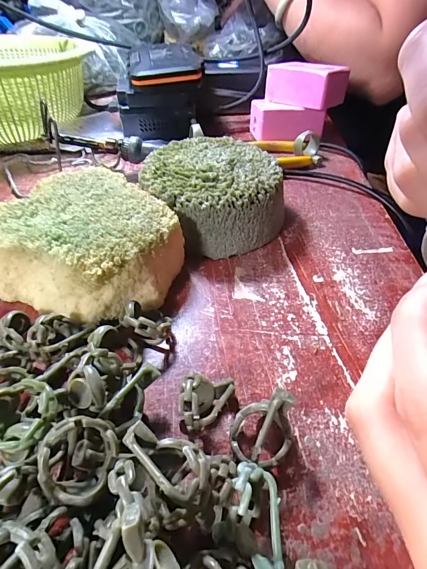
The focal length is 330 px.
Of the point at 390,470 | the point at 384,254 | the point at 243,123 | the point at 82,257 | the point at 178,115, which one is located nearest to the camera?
the point at 390,470

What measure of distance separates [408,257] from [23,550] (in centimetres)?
24.9

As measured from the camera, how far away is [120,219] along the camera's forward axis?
0.638 feet

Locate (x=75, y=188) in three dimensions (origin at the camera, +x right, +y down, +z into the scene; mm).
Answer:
(-90, -63, 217)

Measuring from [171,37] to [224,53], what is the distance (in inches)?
4.89

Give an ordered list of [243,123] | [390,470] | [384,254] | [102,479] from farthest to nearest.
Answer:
[243,123]
[384,254]
[102,479]
[390,470]

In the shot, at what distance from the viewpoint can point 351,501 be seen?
13.0 cm

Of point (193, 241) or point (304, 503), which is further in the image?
point (193, 241)

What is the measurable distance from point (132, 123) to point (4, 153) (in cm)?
13.6

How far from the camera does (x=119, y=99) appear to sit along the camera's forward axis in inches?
13.36

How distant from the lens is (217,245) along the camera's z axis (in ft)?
0.73

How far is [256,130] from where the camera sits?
359mm

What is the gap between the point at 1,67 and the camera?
0.28m

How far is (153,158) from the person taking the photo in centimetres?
24.3

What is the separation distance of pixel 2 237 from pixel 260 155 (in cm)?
18.2

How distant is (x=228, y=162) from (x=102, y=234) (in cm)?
10.6

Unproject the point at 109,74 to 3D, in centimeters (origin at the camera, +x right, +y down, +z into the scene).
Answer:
(-14.3, -28.9, 45.5)

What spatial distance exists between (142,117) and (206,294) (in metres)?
0.23

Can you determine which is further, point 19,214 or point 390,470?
point 19,214

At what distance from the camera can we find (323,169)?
0.33m

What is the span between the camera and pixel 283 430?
0.466ft

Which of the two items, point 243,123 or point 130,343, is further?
point 243,123

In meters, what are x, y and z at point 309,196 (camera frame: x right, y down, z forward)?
(0.083, -0.076, 0.289)
